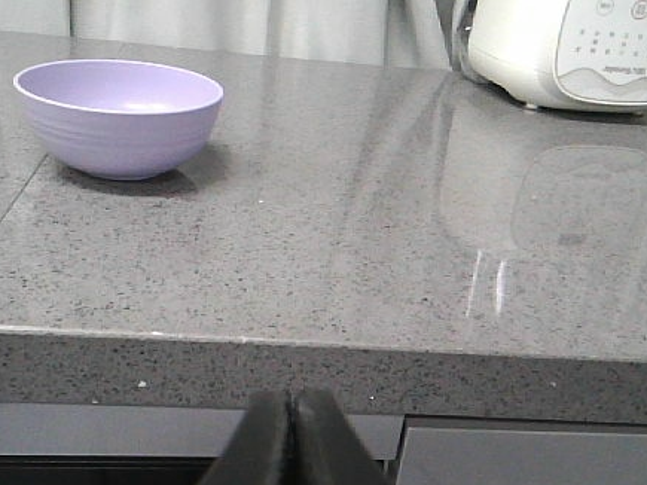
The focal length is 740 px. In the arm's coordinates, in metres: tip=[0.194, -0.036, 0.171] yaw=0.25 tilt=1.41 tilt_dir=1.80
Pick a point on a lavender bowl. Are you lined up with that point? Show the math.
Lavender bowl: at (115, 119)
Going straight down, the gripper lands: below the picture
Error right in the picture ≈ -0.093 m
Error up in the picture ≈ 0.331 m
Picture right, in the arm's axes = (cos(yaw), sin(yaw)) = (cos(0.25), sin(0.25)) = (0.969, 0.247)
Picture up, in the arm's axes = (-sin(yaw), cos(yaw)) = (-0.247, 0.969)
Move = error right · picture right + error up · picture up = -0.093 · (0.969, 0.247) + 0.331 · (-0.247, 0.969) = (-0.172, 0.298) m
Target = tip + move = (0.194, -0.036) + (-0.172, 0.298) = (0.022, 0.262) m
Distance to move = √((-0.172)² + 0.298²) = 0.344 m
Lined up (within 0.02 m)? 0.344 ≥ 0.02, so no
